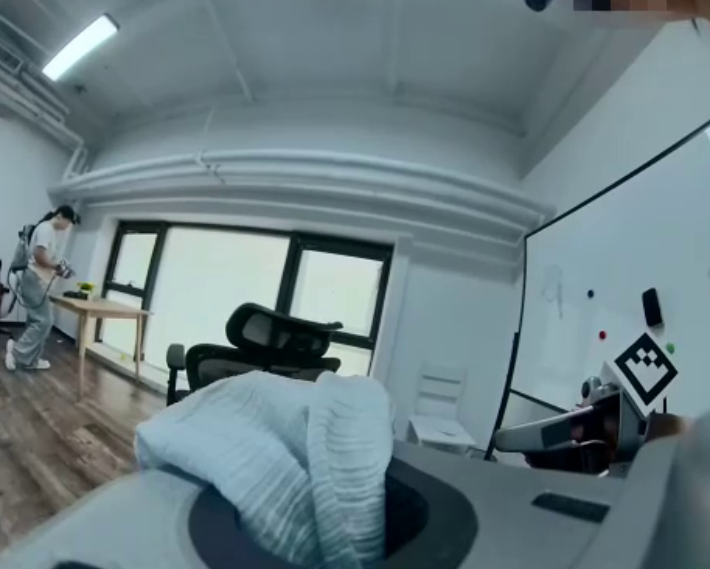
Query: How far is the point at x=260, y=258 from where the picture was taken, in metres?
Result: 2.17
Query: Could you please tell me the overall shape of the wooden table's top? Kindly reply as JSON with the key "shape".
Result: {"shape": "rectangular"}
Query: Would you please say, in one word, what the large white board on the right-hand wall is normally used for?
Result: Writing
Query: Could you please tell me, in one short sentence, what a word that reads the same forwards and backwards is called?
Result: Such a word is called a palindrome.
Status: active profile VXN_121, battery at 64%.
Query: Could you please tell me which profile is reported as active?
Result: The active profile is VXN_121.
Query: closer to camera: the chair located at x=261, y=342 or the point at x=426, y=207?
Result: chair located at x=261, y=342
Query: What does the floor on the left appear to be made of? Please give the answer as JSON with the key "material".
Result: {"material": "wood"}
